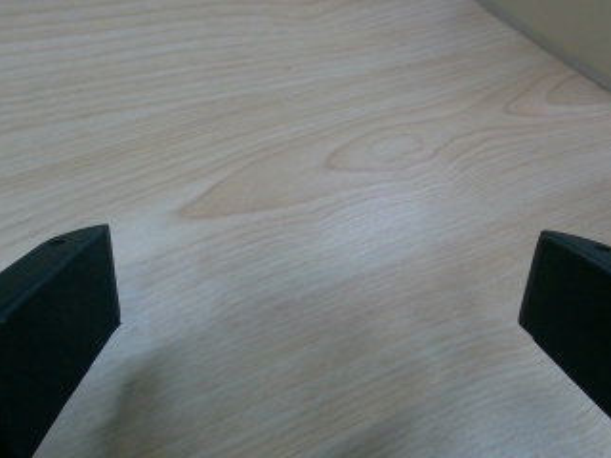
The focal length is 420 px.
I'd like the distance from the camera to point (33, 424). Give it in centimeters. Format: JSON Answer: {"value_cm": 5.8}
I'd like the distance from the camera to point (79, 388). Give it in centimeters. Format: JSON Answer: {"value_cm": 9.8}
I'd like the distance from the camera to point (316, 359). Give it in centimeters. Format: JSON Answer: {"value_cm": 11.3}
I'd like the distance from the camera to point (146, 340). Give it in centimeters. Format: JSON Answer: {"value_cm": 10.8}
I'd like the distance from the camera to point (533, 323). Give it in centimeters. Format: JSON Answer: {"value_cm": 9.1}
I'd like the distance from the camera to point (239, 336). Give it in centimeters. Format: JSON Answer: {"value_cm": 11.3}
